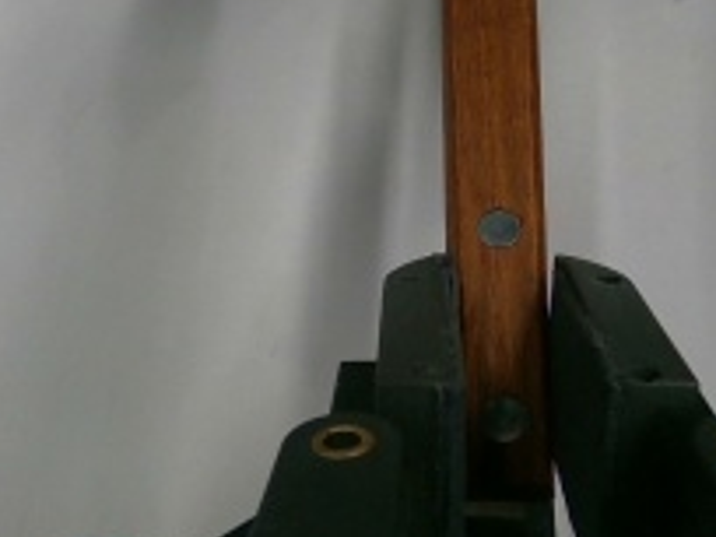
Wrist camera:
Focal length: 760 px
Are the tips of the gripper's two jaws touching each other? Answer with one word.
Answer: No
how far is it the handle near (493, 205) to the surface at (644, 64)
In centimeters, please. Number only.
Answer: 12.9
Tell me the distance between the camera and the handle near (493, 205). In centimeters, please. Number only.
Answer: 9.4
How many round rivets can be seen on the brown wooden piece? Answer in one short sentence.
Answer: Two round rivets can be seen on it.
Under 8 centimetres from the camera, the surface at (426, 71)? True or false?
Answer: False.
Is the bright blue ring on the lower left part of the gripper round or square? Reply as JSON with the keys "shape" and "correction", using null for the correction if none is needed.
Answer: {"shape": "round", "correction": "The ring is brass-coloured, not bright blue."}
